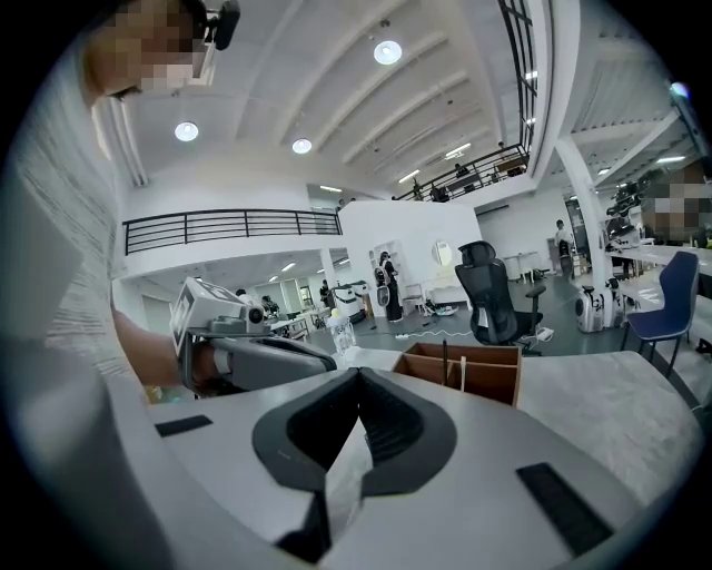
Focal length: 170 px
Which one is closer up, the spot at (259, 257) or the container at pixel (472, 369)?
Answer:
The container at pixel (472, 369)
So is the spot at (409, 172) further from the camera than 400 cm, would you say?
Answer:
Yes
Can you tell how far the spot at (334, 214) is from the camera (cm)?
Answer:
528.1 cm
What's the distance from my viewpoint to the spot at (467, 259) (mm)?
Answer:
1172 mm
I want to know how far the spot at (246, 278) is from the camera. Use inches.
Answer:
194.9 in
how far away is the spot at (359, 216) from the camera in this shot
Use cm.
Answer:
476.3 cm
